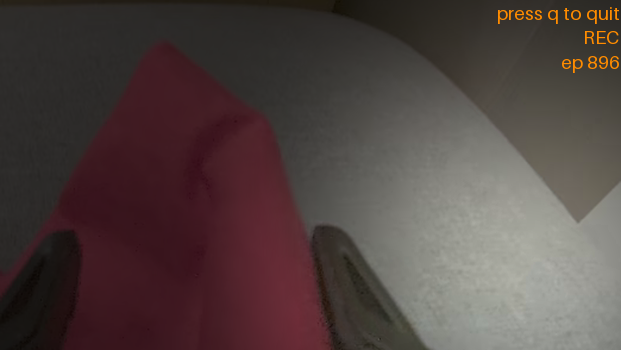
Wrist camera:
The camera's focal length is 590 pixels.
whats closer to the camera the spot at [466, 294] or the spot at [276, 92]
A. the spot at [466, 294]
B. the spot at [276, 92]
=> A.
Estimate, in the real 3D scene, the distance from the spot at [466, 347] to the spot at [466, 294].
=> 2.5 centimeters
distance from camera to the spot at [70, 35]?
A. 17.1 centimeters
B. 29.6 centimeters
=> B.
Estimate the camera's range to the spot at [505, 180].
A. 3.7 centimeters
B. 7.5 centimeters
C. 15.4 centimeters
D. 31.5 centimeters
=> D.
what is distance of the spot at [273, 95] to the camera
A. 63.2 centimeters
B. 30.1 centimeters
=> B.
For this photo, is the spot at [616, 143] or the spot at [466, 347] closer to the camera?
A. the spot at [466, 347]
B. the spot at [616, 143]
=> A.
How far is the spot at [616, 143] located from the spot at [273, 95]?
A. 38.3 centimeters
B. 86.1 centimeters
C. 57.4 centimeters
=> A.
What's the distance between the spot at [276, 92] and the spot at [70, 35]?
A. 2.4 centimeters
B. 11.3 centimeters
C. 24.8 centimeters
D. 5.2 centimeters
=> B.
